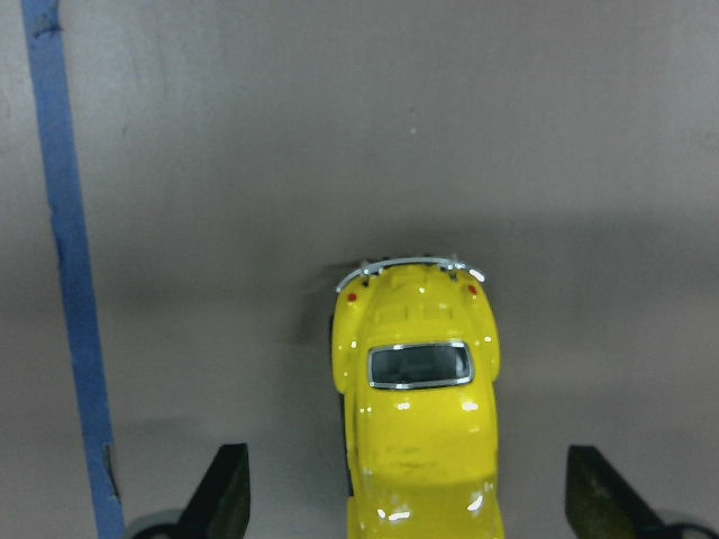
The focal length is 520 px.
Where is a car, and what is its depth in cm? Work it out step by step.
Position in the image: (416, 393)
Opposite edges: (343, 400), (495, 397)
Size in pixels = sqrt((495 - 343)^2 + (400 - 397)^2) = 152 px
Actual size: about 4.0 cm
Distance from the camera = focal length * actual size / size in pixels = 520 * 4.0 / 152 = 13.7 cm
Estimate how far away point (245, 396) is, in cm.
16.7
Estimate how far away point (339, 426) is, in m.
0.169
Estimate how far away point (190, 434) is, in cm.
17.0
